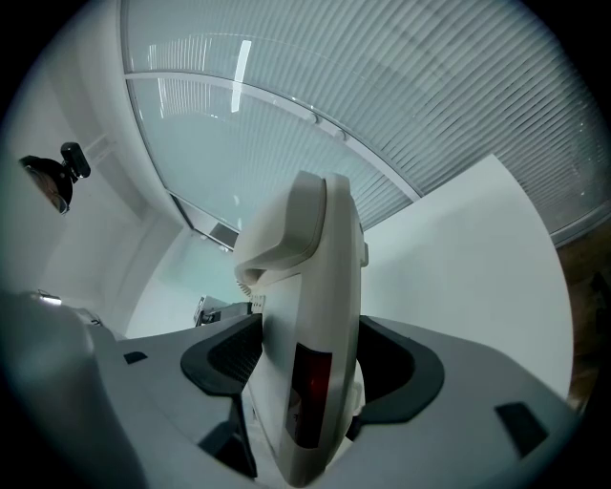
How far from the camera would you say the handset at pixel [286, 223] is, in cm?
7.9

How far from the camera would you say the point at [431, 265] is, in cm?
27.0

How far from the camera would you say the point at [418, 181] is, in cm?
38.4

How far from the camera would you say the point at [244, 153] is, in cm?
52.8

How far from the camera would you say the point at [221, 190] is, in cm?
78.5

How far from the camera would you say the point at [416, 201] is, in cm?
38.7

